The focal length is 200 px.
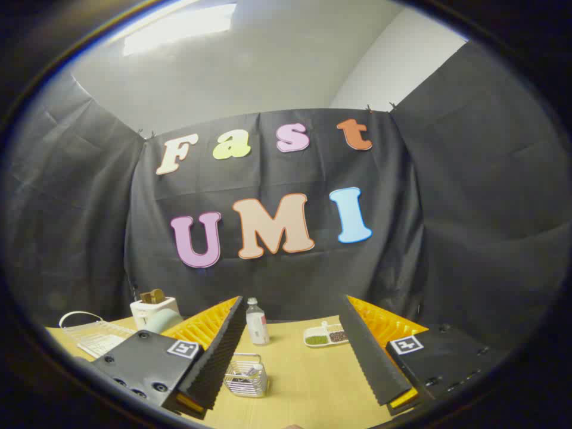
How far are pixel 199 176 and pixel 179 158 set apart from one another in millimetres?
238

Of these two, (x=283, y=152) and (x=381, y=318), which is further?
(x=283, y=152)

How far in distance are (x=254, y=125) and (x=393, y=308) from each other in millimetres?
1380

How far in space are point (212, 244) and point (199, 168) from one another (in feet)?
1.630

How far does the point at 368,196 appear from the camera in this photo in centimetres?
90.7

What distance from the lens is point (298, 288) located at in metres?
0.822

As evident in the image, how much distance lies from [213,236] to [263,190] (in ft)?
1.187

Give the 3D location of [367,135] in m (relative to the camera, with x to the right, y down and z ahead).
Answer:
(0.486, -0.559, 1.028)

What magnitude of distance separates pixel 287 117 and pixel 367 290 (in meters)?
1.208

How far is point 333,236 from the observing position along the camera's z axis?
2.846 ft

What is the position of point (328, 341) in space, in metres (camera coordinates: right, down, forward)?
(0.117, 0.422, 0.444)

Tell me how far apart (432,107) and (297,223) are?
3.520ft

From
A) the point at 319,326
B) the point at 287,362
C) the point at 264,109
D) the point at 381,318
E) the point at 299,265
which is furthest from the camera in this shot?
the point at 264,109

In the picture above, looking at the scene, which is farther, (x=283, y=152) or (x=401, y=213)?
(x=283, y=152)

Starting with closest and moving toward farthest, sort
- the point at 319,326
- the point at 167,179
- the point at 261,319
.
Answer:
the point at 261,319, the point at 319,326, the point at 167,179

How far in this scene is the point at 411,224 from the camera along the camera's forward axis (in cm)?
81.3

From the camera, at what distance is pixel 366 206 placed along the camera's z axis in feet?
2.924

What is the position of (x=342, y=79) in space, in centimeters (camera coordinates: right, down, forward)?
(65.1, -189.6, 173.4)

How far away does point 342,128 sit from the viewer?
3.436 feet

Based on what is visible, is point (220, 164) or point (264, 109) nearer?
point (220, 164)

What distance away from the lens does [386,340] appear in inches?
2.70

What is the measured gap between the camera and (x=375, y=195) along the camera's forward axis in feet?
2.952

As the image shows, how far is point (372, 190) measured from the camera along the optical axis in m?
0.914
